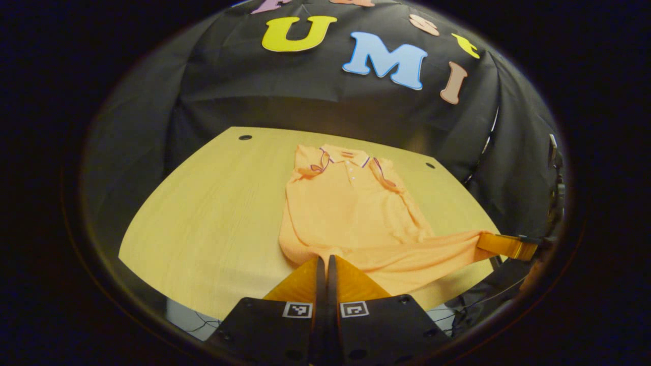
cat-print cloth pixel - cat-print cloth not visible
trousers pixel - not in view
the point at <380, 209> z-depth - 367 mm
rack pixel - rack not found
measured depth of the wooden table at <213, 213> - 275 mm
